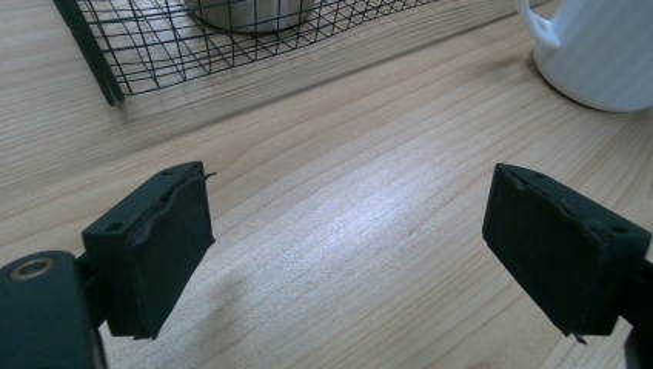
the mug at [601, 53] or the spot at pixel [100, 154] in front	spot at pixel [100, 154]
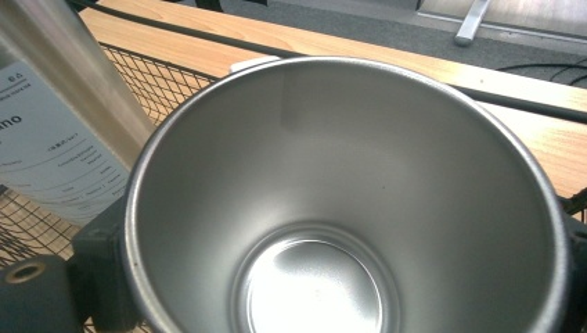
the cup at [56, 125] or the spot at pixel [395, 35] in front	cup at [56, 125]
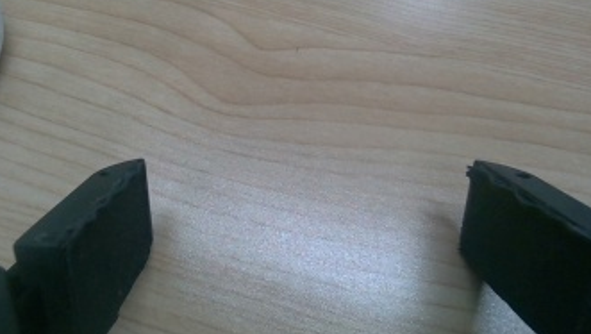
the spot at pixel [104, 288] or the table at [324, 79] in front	spot at pixel [104, 288]
